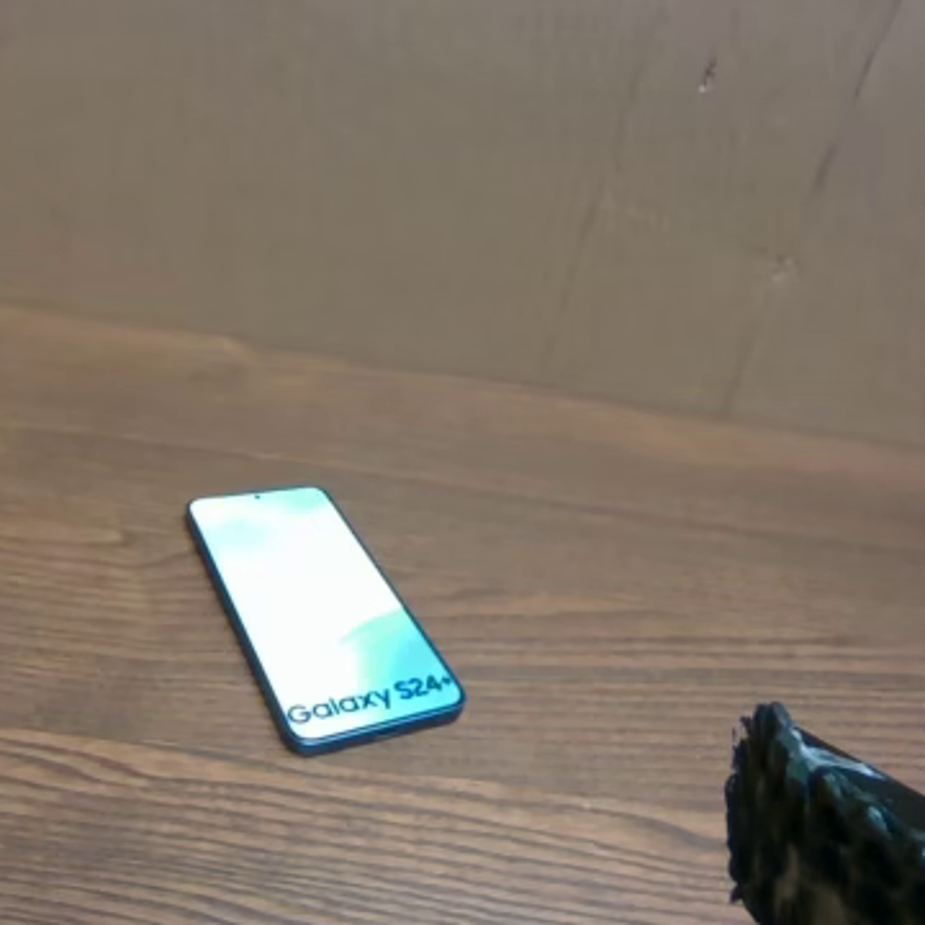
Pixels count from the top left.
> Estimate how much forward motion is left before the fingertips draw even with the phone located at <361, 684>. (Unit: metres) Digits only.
0.185
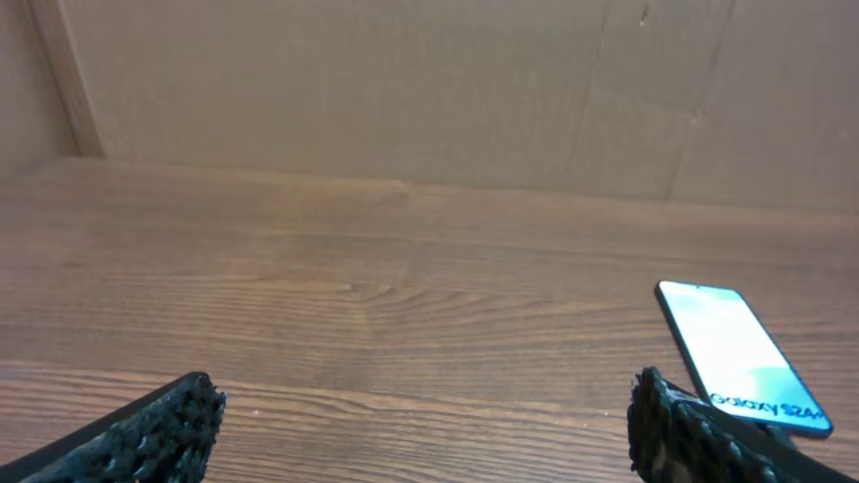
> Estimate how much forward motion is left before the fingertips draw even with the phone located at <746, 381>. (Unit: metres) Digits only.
0.168
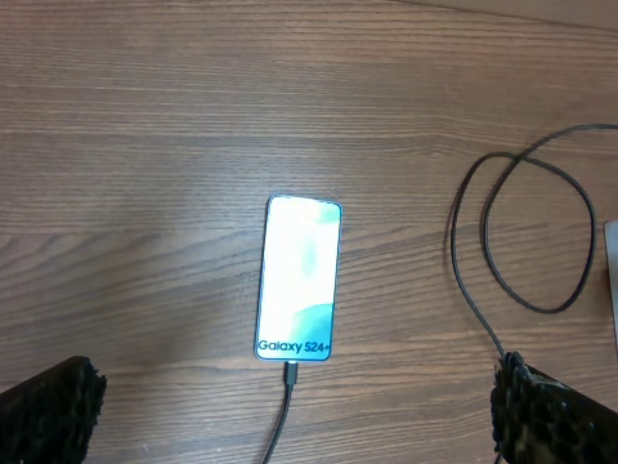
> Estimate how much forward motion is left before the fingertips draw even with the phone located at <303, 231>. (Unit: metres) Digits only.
0.303
